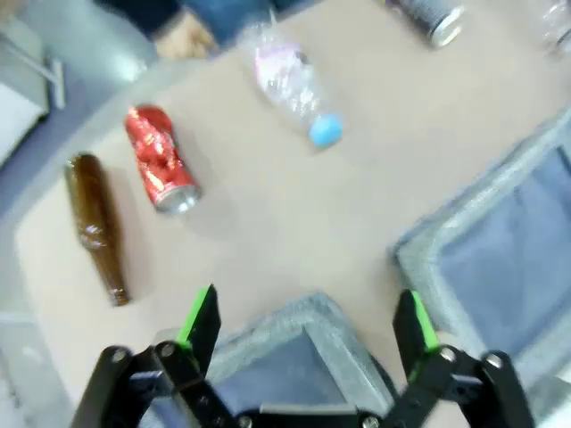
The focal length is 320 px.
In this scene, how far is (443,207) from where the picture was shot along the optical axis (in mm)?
308

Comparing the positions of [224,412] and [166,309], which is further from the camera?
[166,309]

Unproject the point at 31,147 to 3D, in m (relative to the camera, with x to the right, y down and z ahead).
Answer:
(-1.802, -0.506, 1.756)

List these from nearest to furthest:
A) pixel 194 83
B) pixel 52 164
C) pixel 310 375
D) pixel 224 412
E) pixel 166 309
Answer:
pixel 224 412 → pixel 310 375 → pixel 166 309 → pixel 194 83 → pixel 52 164

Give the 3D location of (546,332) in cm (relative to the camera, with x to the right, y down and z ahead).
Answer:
(28.7, 12.5, 25.6)

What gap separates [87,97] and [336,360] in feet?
7.04

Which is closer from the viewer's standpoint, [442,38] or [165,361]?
[165,361]

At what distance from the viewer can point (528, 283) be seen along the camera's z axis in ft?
0.89

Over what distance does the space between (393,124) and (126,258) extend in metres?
0.35

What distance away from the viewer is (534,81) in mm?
303

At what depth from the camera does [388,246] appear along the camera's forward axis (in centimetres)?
31.4

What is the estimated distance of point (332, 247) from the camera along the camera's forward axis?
0.33 meters

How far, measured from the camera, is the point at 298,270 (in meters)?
0.33

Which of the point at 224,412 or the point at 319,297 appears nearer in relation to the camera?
the point at 224,412

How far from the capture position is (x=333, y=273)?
321mm

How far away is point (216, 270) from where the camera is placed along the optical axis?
13.52 inches

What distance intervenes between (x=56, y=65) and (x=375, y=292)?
2.70 m

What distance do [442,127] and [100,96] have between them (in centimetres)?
201.1

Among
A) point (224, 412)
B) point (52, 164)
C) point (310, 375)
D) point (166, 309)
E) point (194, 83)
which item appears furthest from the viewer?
point (52, 164)

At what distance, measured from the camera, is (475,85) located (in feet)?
1.04

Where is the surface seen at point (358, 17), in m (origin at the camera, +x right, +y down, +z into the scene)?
(0.095, -0.263, 0.359)

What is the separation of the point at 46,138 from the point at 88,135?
46.4 centimetres

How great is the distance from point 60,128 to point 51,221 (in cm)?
183.5
